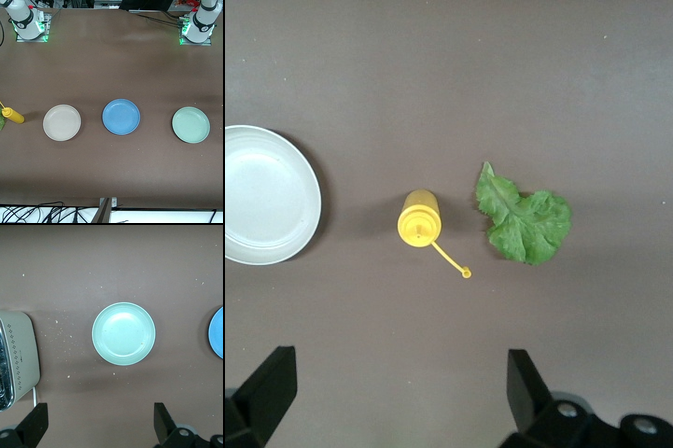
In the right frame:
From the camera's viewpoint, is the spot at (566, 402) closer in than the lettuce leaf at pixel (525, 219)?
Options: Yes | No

Yes

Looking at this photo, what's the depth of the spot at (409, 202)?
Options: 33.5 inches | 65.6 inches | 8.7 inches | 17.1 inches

17.1 inches

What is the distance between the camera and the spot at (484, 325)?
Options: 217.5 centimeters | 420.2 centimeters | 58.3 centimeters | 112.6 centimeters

58.3 centimeters

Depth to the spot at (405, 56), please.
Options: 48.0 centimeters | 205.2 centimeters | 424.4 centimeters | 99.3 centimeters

48.0 centimeters

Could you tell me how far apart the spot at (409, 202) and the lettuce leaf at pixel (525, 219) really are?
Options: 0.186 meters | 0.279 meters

0.186 meters

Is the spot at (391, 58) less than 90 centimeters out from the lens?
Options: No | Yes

Yes

